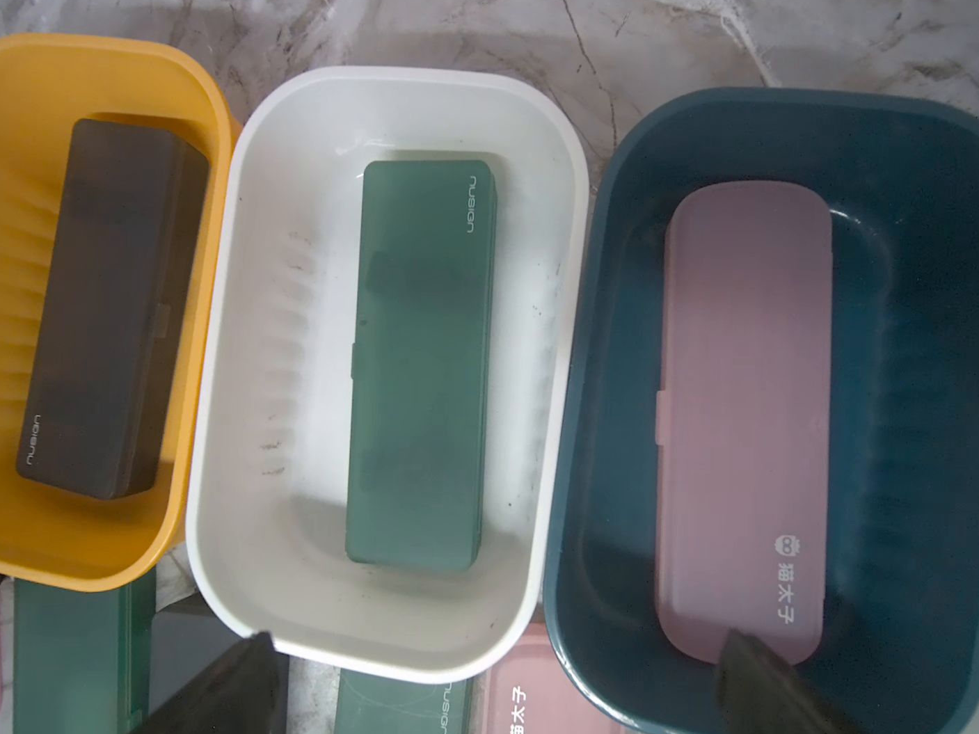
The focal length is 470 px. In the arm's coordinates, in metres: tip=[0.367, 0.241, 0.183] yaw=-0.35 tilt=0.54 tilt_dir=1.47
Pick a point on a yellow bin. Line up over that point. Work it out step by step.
Yellow bin: at (44, 534)
Spot straight below the gripper: (537, 544)
Error right in the picture ≈ -0.258 m
Error up in the picture ≈ -0.009 m (as if seen from straight overhead; perspective puts the point's pixel above the landing spot)
Picture right, in the arm's axes = (cos(yaw), sin(yaw)) = (cos(-0.35), sin(-0.35)) = (0.939, -0.343)
Picture up, in the arm's axes = (-sin(yaw), cos(yaw)) = (0.343, 0.939)
Move = error right × picture right + error up × picture up = -0.258 × (0.939, -0.343) + (-0.009) × (0.343, 0.939) = (-0.245, 0.080) m
New position = tip + move = (0.367, 0.241) + (-0.245, 0.080) = (0.122, 0.321) m
Distance to move = √((-0.245)² + 0.080²) = 0.258 m
Lined up already (within 0.02 m)? 0.258 ≥ 0.02, so no
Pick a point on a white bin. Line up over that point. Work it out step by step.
White bin: at (387, 621)
Spot straight below the gripper: (537, 544)
Error right in the picture ≈ -0.074 m
Error up in the picture ≈ -0.042 m
Picture right, in the arm's axes = (cos(yaw), sin(yaw)) = (cos(-0.35), sin(-0.35)) = (0.939, -0.343)
Picture up, in the arm's axes = (-sin(yaw), cos(yaw)) = (0.343, 0.939)
Move = error right × picture right + error up × picture up = -0.074 × (0.939, -0.343) + (-0.042) × (0.343, 0.939) = (-0.084, -0.014) m
New position = tip + move = (0.367, 0.241) + (-0.084, -0.014) = (0.283, 0.227) m
Distance to move = √((-0.084)² + (-0.014)²) = 0.085 m
Lined up already (within 0.02 m)? 0.085 ≥ 0.02, so no
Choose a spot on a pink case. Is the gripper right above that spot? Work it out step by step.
Pink case: at (744, 399)
Spot straight below the gripper: (537, 544)
Error right in the picture ≈ 0.094 m
Error up in the picture ≈ 0.058 m
Picture right, in the arm's axes = (cos(yaw), sin(yaw)) = (cos(-0.35), sin(-0.35)) = (0.939, -0.343)
Picture up, in the arm's axes = (-sin(yaw), cos(yaw)) = (0.343, 0.939)
Move = error right × picture right + error up × picture up = 0.094 × (0.939, -0.343) + 0.058 × (0.343, 0.939) = (0.108, 0.022) m
New position = tip + move = (0.367, 0.241) + (0.108, 0.022) = (0.475, 0.263) m
Distance to move = √(0.108² + 0.022²) = 0.110 m
Lined up (within 0.02 m)? 0.110 ≥ 0.02, so no
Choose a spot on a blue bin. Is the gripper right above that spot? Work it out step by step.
Blue bin: at (925, 184)
Spot straight below the gripper: (537, 544)
Error right in the picture ≈ 0.164 m
Error up in the picture ≈ 0.142 m
Picture right, in the arm's axes = (cos(yaw), sin(yaw)) = (cos(-0.35), sin(-0.35)) = (0.939, -0.343)
Picture up, in the arm's axes = (-sin(yaw), cos(yaw)) = (0.343, 0.939)
Move = error right × picture right + error up × picture up = 0.164 × (0.939, -0.343) + 0.142 × (0.343, 0.939) = (0.203, 0.077) m
New position = tip + move = (0.367, 0.241) + (0.203, 0.077) = (0.570, 0.318) m
Distance to move = √(0.203² + 0.077²) = 0.217 m
Lined up (within 0.02 m)? 0.217 ≥ 0.02, so no
